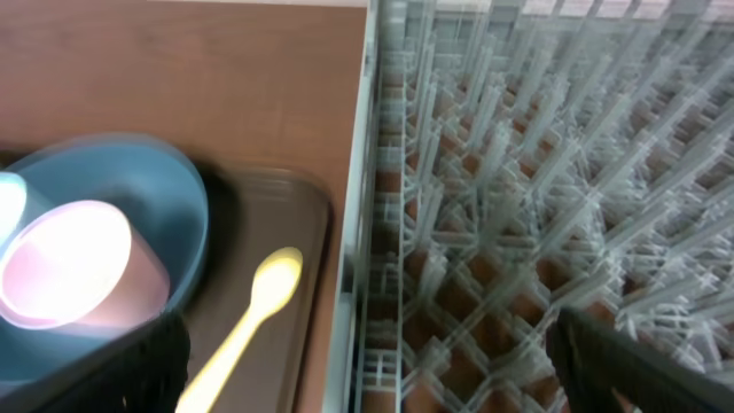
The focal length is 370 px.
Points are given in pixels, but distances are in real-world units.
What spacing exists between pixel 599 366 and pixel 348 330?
0.142m

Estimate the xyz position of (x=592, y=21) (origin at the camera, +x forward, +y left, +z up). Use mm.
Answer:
(380, -236, 189)

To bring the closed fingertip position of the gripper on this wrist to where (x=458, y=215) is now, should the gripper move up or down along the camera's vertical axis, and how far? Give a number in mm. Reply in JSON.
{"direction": "up", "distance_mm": 26}

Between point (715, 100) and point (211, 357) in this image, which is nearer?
point (211, 357)

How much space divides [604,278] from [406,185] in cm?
18.2

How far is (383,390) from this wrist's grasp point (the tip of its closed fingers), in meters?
0.196

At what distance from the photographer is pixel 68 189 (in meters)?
0.327

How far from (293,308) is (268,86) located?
26.2cm

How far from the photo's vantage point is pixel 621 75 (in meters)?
0.397

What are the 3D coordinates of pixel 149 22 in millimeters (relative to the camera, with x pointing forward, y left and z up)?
(491, 285, 243)

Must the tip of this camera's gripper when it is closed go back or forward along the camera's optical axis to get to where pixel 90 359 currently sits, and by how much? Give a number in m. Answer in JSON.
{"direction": "back", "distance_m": 0.028}

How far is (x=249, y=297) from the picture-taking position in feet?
0.995

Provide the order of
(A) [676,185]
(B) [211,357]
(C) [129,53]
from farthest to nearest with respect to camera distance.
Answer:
(C) [129,53] → (A) [676,185] → (B) [211,357]

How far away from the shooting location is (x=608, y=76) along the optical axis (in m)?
0.400

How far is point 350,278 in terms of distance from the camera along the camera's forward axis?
22.1 centimetres

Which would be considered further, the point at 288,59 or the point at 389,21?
the point at 288,59

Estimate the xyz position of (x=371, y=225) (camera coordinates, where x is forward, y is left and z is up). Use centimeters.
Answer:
(31.6, -0.6, -1.7)

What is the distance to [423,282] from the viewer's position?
29.7 cm

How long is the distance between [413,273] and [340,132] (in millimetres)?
172

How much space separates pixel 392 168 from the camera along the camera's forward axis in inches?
14.22

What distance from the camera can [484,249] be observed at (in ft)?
1.036

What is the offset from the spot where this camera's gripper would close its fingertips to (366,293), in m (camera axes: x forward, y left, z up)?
(0.195, -0.002, -0.034)

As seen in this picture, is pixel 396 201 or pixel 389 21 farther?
pixel 389 21

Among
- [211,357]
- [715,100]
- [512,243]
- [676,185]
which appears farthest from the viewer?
[715,100]

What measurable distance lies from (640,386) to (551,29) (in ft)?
1.380

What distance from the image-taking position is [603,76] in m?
0.401

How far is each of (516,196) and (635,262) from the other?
4.23 inches
